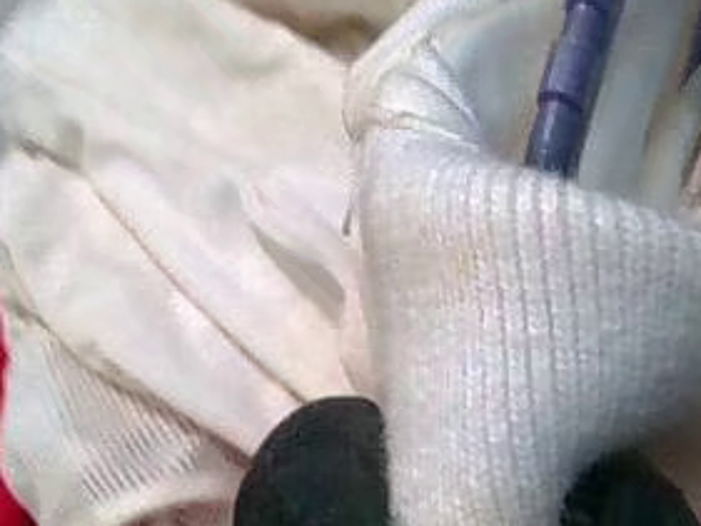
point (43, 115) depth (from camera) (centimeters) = 33
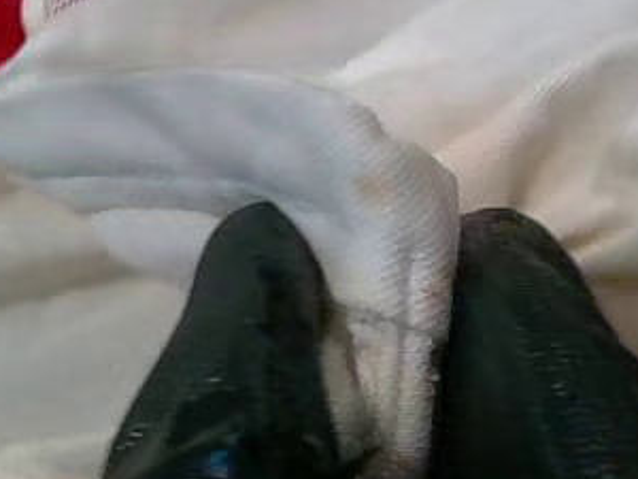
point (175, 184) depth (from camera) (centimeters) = 11
